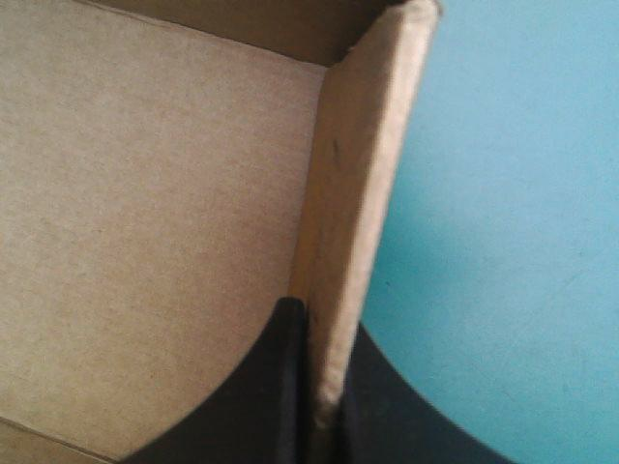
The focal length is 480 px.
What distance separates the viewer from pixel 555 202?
0.190 meters

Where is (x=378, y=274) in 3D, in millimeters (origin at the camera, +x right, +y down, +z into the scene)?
(30, 27, 202)

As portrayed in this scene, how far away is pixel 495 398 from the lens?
0.198 metres

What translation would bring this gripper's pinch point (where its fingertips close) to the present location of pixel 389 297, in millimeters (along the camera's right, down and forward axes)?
(33, 5, 79)

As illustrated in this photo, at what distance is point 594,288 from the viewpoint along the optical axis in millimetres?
190

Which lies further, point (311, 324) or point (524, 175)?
point (524, 175)

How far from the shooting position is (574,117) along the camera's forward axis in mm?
188

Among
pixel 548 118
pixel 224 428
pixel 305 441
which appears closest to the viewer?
pixel 224 428

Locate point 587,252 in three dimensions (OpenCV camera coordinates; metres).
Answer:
(0.110, 0.017, 0.190)

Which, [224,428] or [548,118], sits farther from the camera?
[548,118]

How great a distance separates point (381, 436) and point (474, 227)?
5.65 inches

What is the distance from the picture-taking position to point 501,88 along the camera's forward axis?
0.191 m

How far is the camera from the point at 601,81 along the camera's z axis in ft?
0.611

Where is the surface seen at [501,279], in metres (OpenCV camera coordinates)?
(0.078, 0.029, 0.195)

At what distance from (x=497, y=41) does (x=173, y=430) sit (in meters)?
0.183

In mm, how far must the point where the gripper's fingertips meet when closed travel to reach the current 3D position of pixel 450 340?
98

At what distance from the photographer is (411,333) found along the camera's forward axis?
0.201 metres

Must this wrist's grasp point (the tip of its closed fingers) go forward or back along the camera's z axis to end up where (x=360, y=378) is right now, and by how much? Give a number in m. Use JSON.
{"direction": "back", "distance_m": 0.039}

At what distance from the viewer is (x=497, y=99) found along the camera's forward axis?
19.1 cm

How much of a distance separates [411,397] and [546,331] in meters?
0.141

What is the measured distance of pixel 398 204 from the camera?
0.199 m

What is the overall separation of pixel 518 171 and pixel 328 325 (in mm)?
137

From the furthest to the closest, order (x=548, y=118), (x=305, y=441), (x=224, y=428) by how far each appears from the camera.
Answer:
1. (x=548, y=118)
2. (x=305, y=441)
3. (x=224, y=428)

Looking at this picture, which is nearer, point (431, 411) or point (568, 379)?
point (431, 411)

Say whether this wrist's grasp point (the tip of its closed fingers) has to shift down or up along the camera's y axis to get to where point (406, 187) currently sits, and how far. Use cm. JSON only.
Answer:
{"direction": "up", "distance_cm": 4.2}

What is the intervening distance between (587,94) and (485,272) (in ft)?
0.261

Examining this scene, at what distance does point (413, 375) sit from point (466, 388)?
0.022 metres
